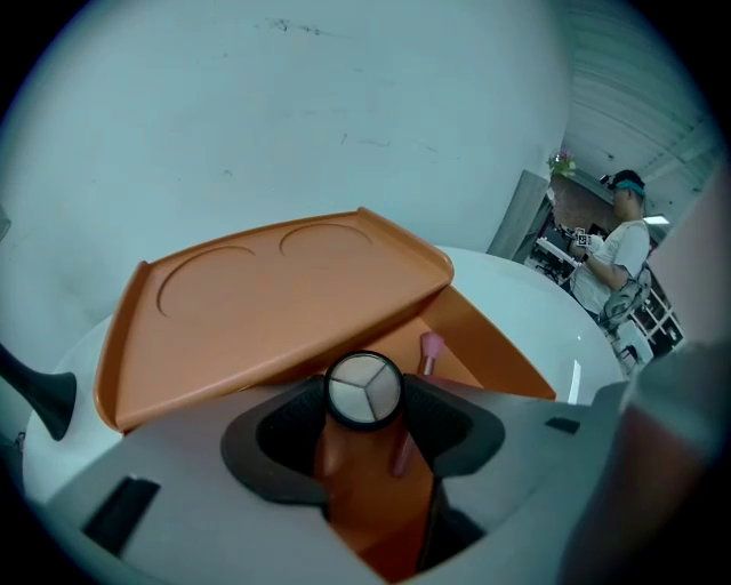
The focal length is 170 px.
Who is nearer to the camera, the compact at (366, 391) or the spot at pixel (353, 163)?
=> The compact at (366, 391) is nearer the lens.
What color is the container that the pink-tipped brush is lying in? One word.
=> Orange
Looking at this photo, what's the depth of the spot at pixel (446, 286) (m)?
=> The camera is 0.134 m from the spot at pixel (446, 286).
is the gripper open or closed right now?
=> It's closed on a small round object.
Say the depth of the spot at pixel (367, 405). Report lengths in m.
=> It's 0.083 m away.
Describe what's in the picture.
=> A wrist-view fisheye shot of a gripper holding a round three-section palette over an orange bin with a brush in it and its lid tilted on top, on a white table, with a person standing in the background.
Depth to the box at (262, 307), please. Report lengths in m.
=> 0.088 m or so.
